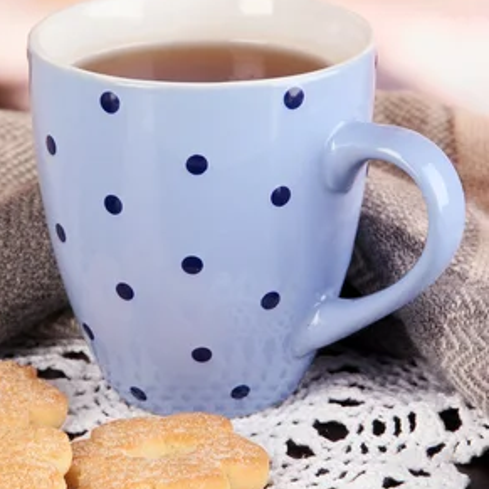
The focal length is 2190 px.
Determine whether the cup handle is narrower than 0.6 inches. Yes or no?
No
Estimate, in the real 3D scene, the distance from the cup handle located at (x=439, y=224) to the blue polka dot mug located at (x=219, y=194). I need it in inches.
About 2.2 inches.
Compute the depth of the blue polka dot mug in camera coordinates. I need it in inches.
21.9 inches from the camera.
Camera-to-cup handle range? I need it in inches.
21.8 inches.
